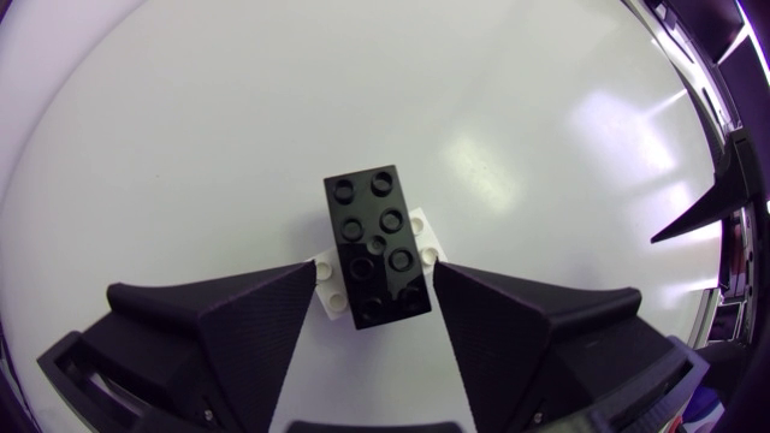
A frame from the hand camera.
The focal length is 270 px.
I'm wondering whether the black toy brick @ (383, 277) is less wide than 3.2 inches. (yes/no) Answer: yes
